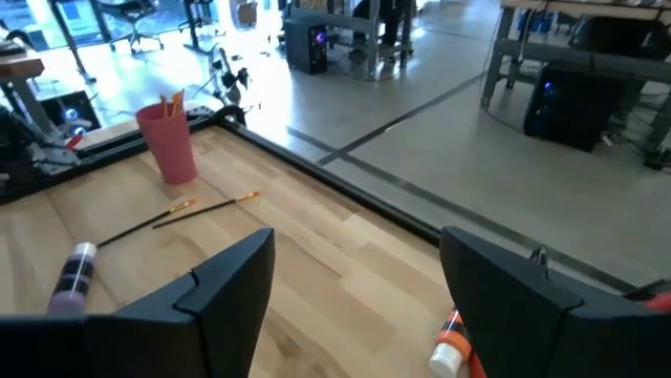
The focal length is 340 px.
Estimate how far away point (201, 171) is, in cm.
64.5
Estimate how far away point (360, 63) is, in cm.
363.6
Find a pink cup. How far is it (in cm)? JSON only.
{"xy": [164, 131], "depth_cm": 54.8}
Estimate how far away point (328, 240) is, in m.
0.495
